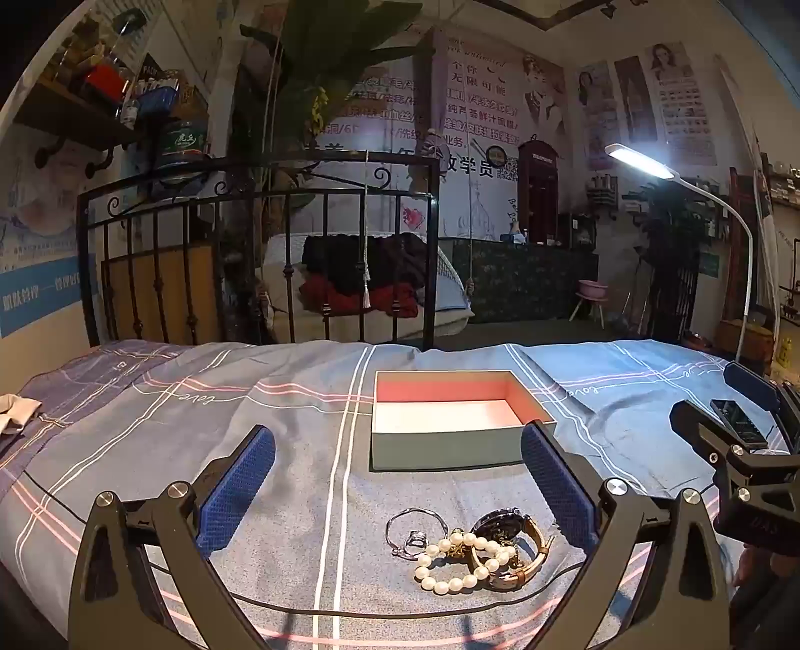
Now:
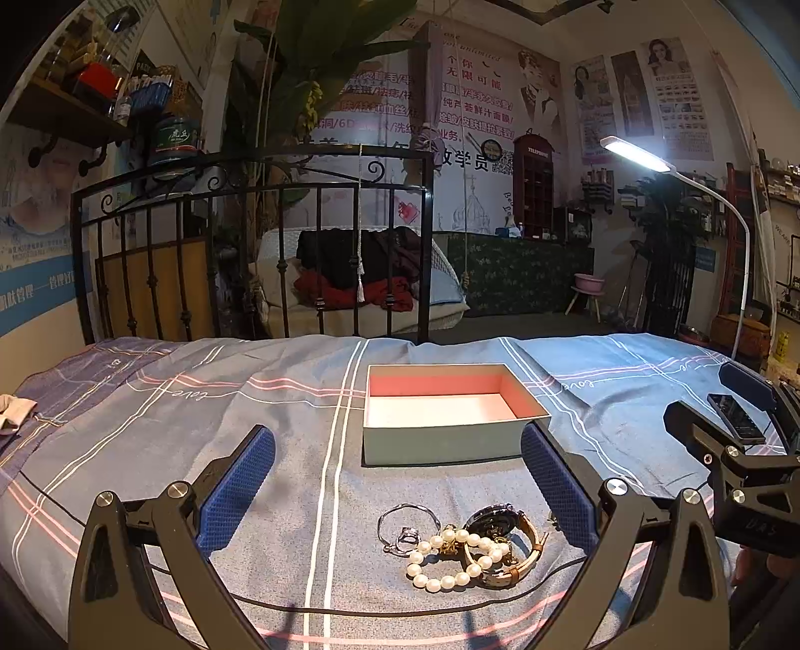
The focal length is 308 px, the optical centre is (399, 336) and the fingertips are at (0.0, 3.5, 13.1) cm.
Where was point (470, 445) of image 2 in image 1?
[477, 451]
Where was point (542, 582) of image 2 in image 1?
[547, 584]
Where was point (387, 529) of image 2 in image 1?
[395, 532]
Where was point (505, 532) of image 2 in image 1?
[511, 535]
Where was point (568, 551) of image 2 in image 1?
[574, 554]
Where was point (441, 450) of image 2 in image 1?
[448, 455]
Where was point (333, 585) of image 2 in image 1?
[342, 588]
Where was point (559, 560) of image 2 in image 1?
[564, 562]
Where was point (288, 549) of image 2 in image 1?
[297, 552]
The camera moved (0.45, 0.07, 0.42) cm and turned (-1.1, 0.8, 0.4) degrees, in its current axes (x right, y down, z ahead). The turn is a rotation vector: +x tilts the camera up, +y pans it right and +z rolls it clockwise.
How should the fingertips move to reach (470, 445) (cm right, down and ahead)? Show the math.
In image 1: (477, 451)
Lens distortion: small
Corrected for the turn = (477, 451) rotated by (1.1, -0.8, -0.4) degrees = (473, 443)
Shift in x = 473 - 470 = 3 px, too small to triangulate
Depth by eye: about 29.0 cm
Right of the camera: about 7.1 cm
Down from the camera: about 10.9 cm
Offset = (right, down, depth) - fingertips = (7.1, 10.9, 29.0) - (0.0, 3.5, 13.1) = (7.1, 7.4, 15.9) cm
Would closing now pinch that exact spot? no
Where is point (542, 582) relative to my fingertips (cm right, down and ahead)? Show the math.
In image 1: (547, 584)
Lens distortion: too large to triangulate
Depth by eye: about 14.2 cm
Right of the camera: about 9.7 cm
Down from the camera: about 16.7 cm
Offset = (right, down, depth) - fingertips = (9.7, 16.7, 14.2) - (0.0, 3.5, 13.1) = (9.7, 13.2, 1.1) cm
Would closing now pinch that exact spot? no
